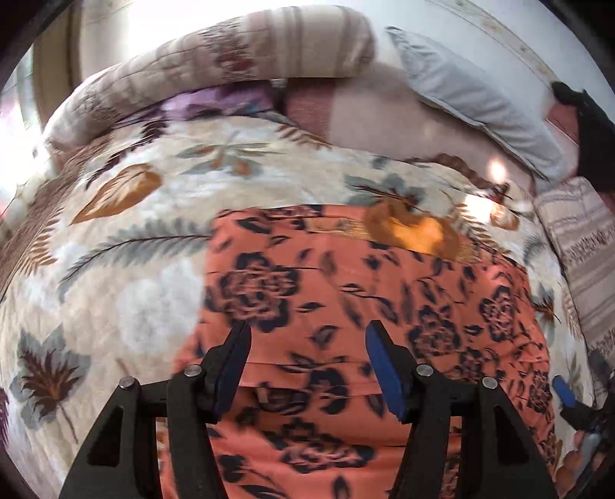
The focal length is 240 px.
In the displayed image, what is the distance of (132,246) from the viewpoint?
0.707 feet

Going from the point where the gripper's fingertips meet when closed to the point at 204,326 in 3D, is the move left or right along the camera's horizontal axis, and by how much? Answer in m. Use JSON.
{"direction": "left", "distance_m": 0.079}

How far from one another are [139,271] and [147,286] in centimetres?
2.3

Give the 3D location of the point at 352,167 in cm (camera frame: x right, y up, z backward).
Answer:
(7.9, 16.6, -37.8)

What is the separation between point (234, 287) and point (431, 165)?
1.558ft

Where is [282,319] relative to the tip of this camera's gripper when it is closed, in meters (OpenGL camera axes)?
(-0.019, -0.009, -0.054)

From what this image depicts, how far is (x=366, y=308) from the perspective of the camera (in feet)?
0.67

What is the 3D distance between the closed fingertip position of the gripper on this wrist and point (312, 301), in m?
0.07

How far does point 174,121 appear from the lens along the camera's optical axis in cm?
34.3

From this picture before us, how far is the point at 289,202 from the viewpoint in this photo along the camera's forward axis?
29.1 centimetres

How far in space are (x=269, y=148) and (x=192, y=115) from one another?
0.17 m

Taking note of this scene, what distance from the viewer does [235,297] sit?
18.6 centimetres

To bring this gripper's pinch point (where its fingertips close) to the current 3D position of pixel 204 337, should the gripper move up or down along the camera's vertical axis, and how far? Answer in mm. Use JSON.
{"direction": "down", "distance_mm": 21}

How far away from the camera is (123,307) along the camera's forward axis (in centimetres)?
17.5

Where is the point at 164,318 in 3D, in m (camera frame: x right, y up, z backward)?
(-0.128, -0.049, -0.182)

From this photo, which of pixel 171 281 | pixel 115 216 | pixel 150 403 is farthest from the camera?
pixel 115 216

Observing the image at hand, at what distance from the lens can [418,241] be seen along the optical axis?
278 millimetres

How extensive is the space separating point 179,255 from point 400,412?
0.777 ft

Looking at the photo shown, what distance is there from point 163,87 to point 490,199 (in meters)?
0.69

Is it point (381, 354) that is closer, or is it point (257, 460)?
point (381, 354)

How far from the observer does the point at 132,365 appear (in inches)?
5.80

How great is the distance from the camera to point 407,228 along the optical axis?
0.935 ft

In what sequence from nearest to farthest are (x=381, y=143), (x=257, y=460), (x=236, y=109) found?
(x=257, y=460), (x=236, y=109), (x=381, y=143)

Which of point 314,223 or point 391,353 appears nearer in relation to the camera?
point 391,353

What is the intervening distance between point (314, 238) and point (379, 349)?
170 millimetres

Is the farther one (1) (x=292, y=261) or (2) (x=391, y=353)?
(1) (x=292, y=261)

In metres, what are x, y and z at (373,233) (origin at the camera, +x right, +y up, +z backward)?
(0.079, 0.037, -0.272)
